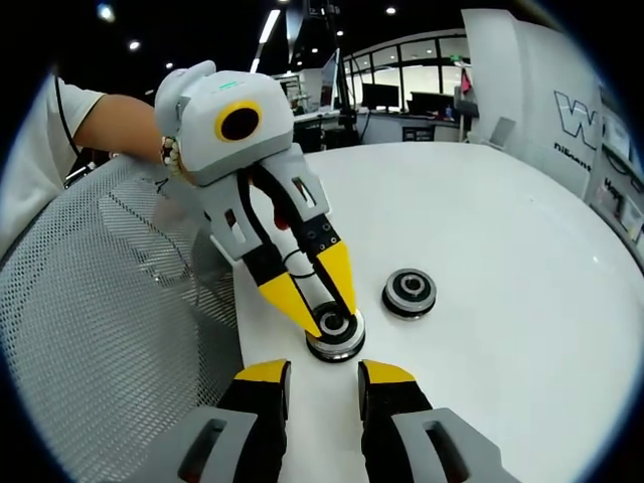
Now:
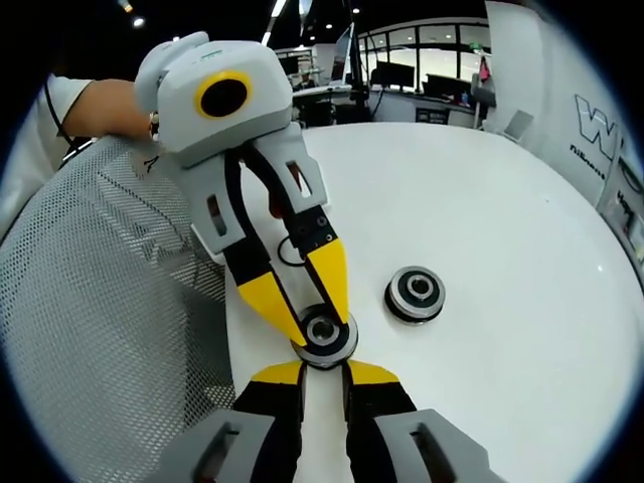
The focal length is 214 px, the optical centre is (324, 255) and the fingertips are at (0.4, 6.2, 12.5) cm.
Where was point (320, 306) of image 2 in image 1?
[329, 303]
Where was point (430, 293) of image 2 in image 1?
[422, 289]
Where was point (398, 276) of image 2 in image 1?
[393, 277]
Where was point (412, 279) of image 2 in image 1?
[405, 278]
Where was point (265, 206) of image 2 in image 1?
[271, 220]
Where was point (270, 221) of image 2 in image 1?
[278, 232]
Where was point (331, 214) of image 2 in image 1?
[333, 221]
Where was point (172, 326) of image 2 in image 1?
[183, 337]
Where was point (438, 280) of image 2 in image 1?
[429, 278]
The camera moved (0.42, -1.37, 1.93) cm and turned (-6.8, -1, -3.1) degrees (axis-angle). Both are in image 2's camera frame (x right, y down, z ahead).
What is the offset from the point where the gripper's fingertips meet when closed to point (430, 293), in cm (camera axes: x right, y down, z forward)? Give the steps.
In image 1: (422, 289)
Lens distortion: small
With the camera's turn undone = (422, 289) rotated by (6.8, 1, 3.1) degrees = (424, 269)
Disparity in y = 269 - 293 = -24 px
Pixels from centre = 269 - 255 = 14 px
Depth = (focal length * move down - pixels from centre * move ahead) / disparity = (214 * (-1.37) - 14 * 1.93) / (-24) = (-293.18 - 27.02) / (-24) = -320.2 / (-24) = 13.3 cm
Right of the camera ~ 7.3 cm
Down from the camera ~ 2.6 cm
From the fingertips = (right, down, depth) - fingertips = (7.3, 2.6, 13.3) - (0.4, 6.2, 12.5) = (6.9, -3.6, 0.8) cm
Would the fingertips close on that exact spot? no
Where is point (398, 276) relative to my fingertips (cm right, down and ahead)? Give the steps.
In image 1: (393, 277)
Lens distortion: small
With the camera's turn undone = (393, 277) rotated by (6.8, 1, 3.1) degrees = (396, 255)
Disparity in y = 255 - 276 = -21 px
Pixels from centre = 255 - 255 = 0 px
Depth = (focal length * move down - pixels from centre * move ahead) / disparity = (214 * (-1.37) - 0 * 1.93) / (-21) = (-293.18 - 0) / (-21) = -293.18 / (-21) = 14.0 cm
Right of the camera ~ 5.1 cm
Down from the camera ~ 1.4 cm
From the fingertips = (right, down, depth) - fingertips = (5.1, 1.4, 14.0) - (0.4, 6.2, 12.5) = (4.7, -4.8, 1.5) cm
Would the fingertips close on that exact spot? no
